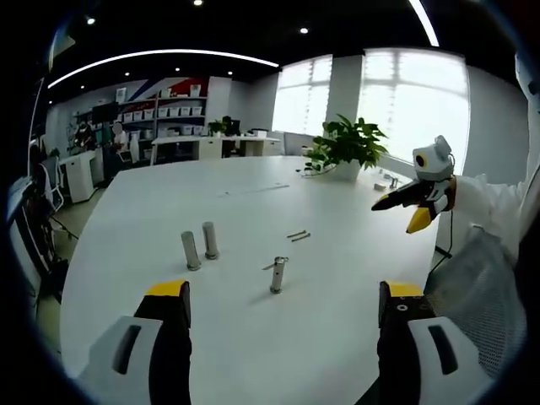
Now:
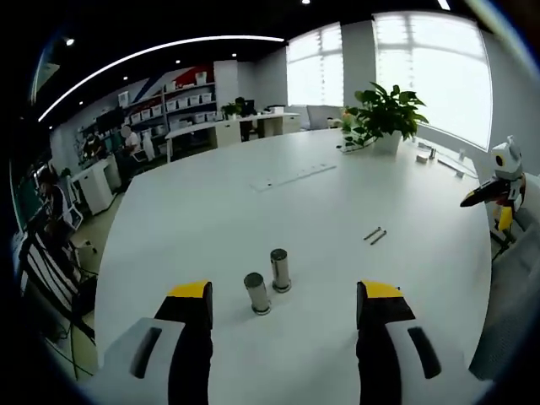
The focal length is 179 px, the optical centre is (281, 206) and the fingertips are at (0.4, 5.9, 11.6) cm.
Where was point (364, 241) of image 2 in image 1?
[286, 239]
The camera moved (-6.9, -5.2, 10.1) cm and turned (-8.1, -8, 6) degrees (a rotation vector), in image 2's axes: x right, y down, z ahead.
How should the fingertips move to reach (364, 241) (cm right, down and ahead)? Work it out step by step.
Match in image 1: (286, 239)
Lens distortion: too large to triangulate
Estimated depth ≈ 28.4 cm
Right of the camera ≈ 14.3 cm
Down from the camera ≈ 6.1 cm
Offset = (right, down, depth) − fingertips = (14.3, 6.1, 28.4) − (0.4, 5.9, 11.6) = (13.9, 0.2, 16.8) cm
If I closed now, would that point be between the fingertips? no
